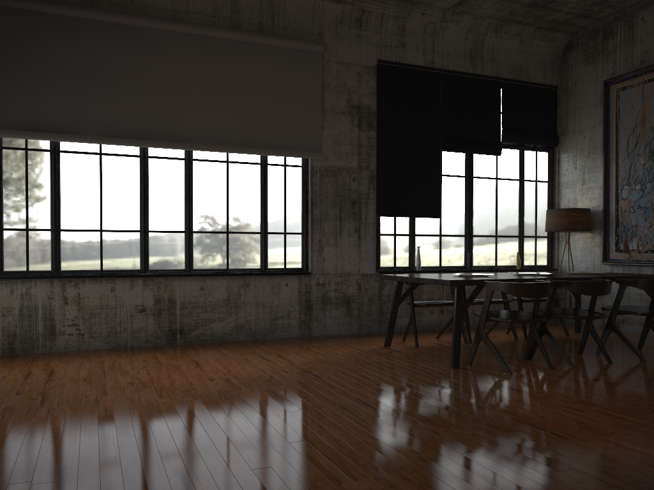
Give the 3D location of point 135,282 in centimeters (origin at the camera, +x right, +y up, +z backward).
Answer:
(-262, -27, -775)

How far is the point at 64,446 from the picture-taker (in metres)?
3.83

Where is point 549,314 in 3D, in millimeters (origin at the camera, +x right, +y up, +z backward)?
(2646, -614, -6730)

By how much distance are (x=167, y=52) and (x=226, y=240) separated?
2722mm

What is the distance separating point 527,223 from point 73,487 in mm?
9154

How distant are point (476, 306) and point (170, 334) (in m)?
5.23

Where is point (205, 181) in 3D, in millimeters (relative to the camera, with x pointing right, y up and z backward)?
(-1759, 1183, -8183)

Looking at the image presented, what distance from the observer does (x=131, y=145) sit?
7562mm

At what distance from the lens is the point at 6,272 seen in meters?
7.23

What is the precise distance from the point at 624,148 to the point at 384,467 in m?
7.96

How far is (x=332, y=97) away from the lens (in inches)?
347

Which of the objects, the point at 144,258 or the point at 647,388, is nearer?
the point at 647,388

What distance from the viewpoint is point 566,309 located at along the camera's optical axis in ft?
23.3

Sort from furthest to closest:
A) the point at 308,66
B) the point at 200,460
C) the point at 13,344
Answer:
1. the point at 308,66
2. the point at 13,344
3. the point at 200,460

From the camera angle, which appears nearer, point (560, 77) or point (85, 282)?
point (85, 282)

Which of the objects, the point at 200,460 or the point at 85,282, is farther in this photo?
the point at 85,282

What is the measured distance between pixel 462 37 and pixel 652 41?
291 centimetres

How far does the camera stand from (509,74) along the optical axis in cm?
1012

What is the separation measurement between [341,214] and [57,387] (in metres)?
4.87

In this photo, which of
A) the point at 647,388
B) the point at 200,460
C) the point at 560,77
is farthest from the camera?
the point at 560,77

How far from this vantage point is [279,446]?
383 centimetres

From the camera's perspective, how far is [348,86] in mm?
8913

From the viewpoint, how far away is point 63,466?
3.46m
